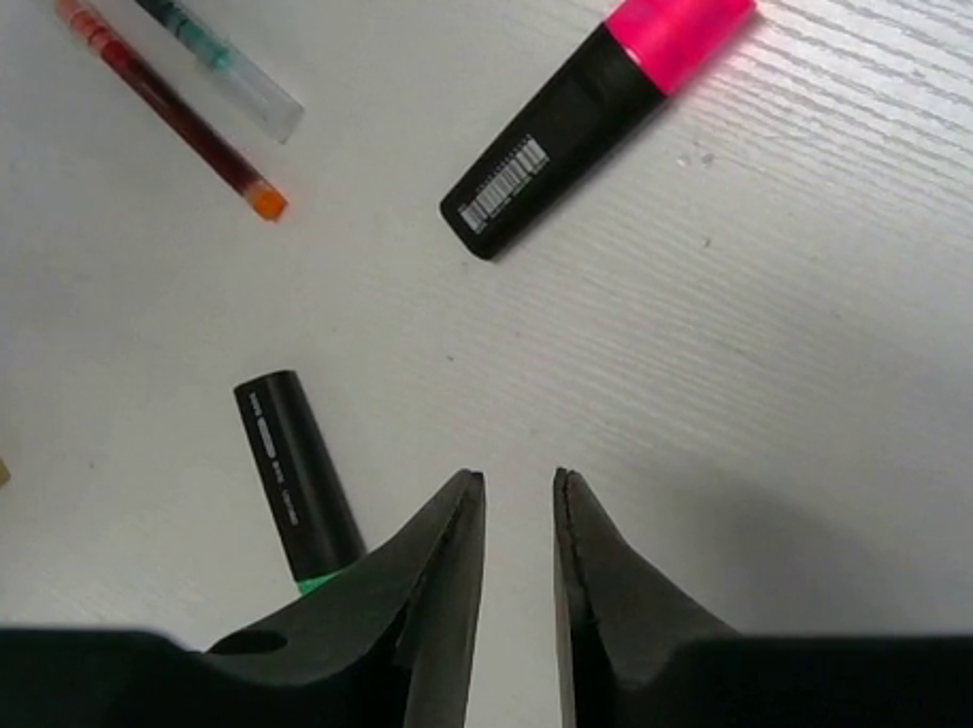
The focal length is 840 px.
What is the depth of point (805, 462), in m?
0.242
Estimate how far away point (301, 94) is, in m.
0.276
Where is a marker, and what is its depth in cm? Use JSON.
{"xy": [73, 9], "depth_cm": 29.3}
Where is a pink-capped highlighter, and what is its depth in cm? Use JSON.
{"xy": [688, 5], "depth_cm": 21.5}
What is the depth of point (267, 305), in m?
0.296
